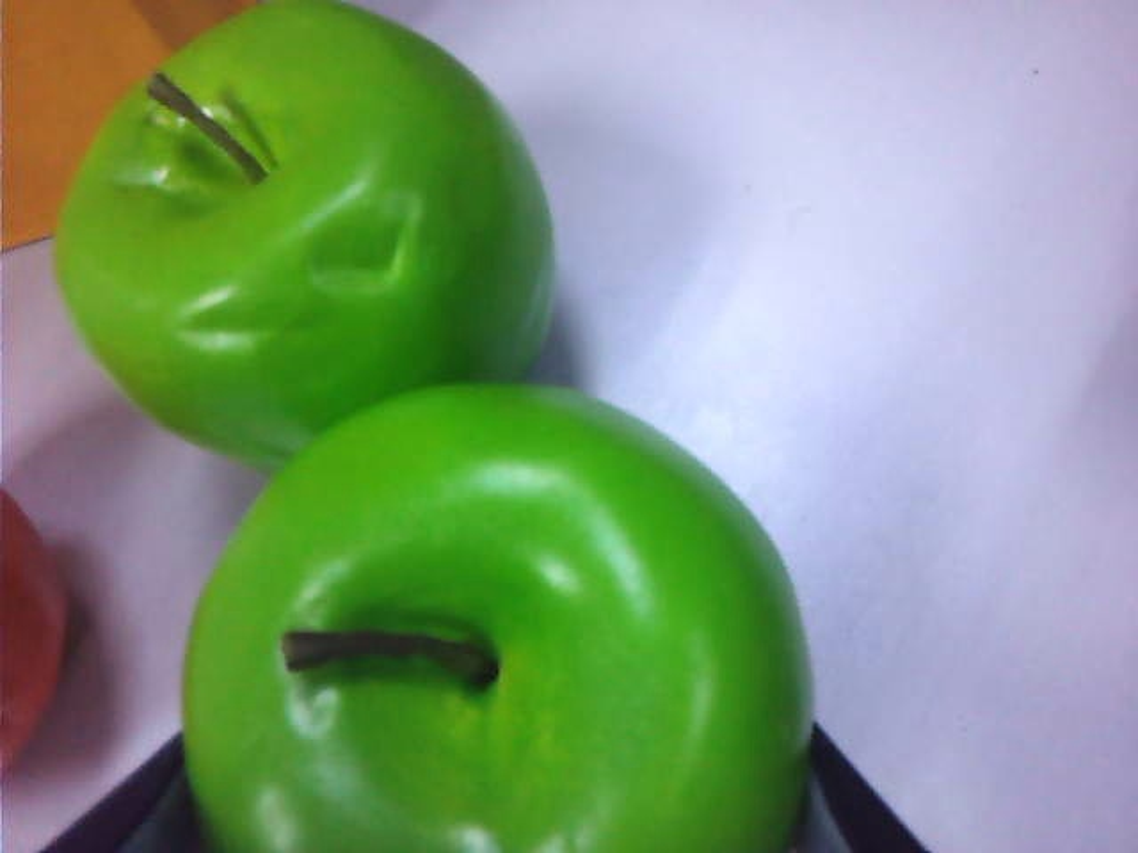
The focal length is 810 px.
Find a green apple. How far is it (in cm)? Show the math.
Pixel: (495, 626)
Opposite edges: (196, 619), (799, 619)
Size in the image = 799 - 196 = 603 px
Physical size ~ 7.0 cm
Depth = focal length * physical size / size in the image = 810 * 7.0 / 603 = 9.4 cm
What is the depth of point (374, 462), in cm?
9.4
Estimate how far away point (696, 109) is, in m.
0.186
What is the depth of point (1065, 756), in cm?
13.1
